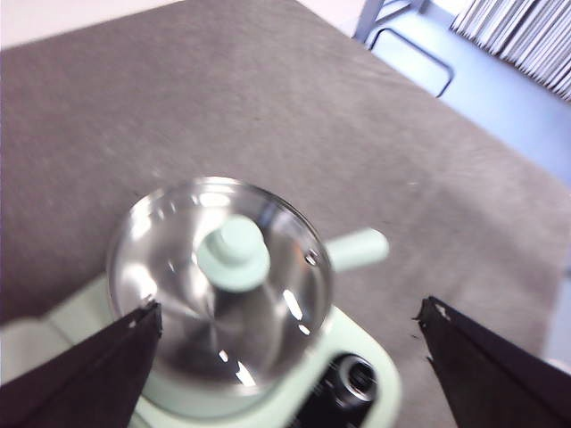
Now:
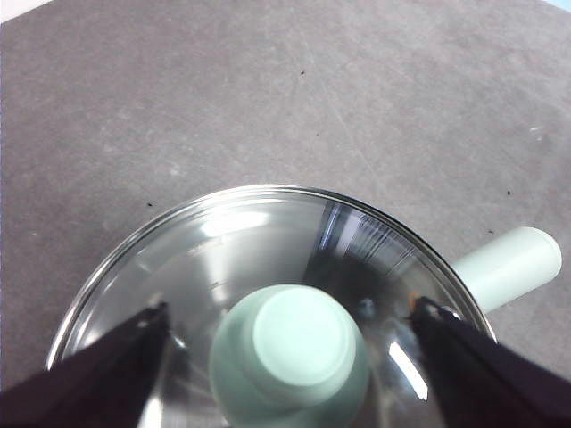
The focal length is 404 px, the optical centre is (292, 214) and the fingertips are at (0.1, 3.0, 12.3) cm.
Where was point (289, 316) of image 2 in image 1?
[237, 227]
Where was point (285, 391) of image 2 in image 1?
[231, 253]
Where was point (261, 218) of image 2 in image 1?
[225, 201]
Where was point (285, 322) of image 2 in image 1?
[235, 229]
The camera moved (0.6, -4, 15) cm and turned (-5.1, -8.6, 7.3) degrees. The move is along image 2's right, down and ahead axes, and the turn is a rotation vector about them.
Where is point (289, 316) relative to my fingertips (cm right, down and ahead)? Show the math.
Same point in image 1: (237, 227)
Lens distortion: small
Corrected for the turn = (237, 227) rotated by (5.1, 8.6, -7.3) degrees = (298, 194)
Disparity in y = 194 - 316 = -122 px
Pixels from centre = 194 - 214 = -20 px
Depth = (focal length × move down - pixels from centre × move ahead) / disparity = (404 × (-4) - (-20) × 15) / (-122) = (-1616 - (-300)) / (-122) = -1316 / (-122) = 10.8 cm
Right of the camera = (x - centre x) × depth / focal length = (289 - 292) × 10.8 / 404 = -0.1 cm
Down from the camera = (y - centre y) × depth / focal length = (316 - 214) × 10.8 / 404 = 2.7 cm
Offset = (right, down, depth) - fingertips = (-0.1, 2.7, 10.8) - (0.1, 3.0, 12.3) = (-0.2, -0.3, -1.5) cm
Would the fingertips close on that exact spot? yes
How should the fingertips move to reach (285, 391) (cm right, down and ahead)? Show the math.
Same point in image 1: (231, 253)
Lens distortion: small
Corrected for the turn = (231, 253) rotated by (5.1, 8.6, -7.3) degrees = (295, 220)
Disparity in y = 220 - 391 = -171 px
Pixels from centre = 220 - 214 = 6 px
Depth = (focal length × move down - pixels from centre × move ahead) / disparity = (404 × (-4) - 6 × 15) / (-171) = (-1616 - 90) / (-171) = -1706 / (-171) = 10.0 cm
Right of the camera = (x - centre x) × depth / focal length = (285 - 292) × 10.0 / 404 = -0.2 cm
Down from the camera = (y - centre y) × depth / focal length = (391 - 214) × 10.0 / 404 = 4.4 cm
Offset = (right, down, depth) - fingertips = (-0.2, 4.4, 10.0) - (0.1, 3.0, 12.3) = (-0.3, 1.4, -2.3) cm
Would the fingertips close on that exact spot? maybe
